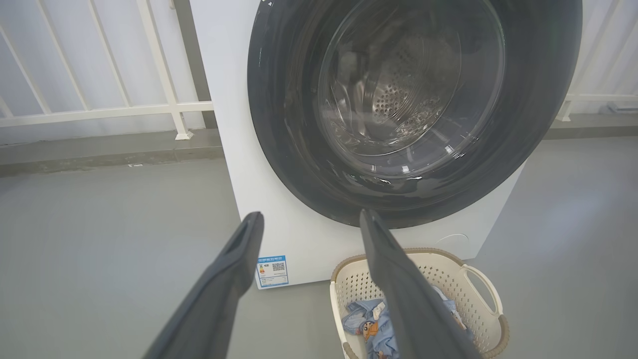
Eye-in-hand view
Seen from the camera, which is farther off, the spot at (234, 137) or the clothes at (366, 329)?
Probably the clothes at (366, 329).
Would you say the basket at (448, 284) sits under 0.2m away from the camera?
No.
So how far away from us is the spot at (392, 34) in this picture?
Maybe 0.362m.
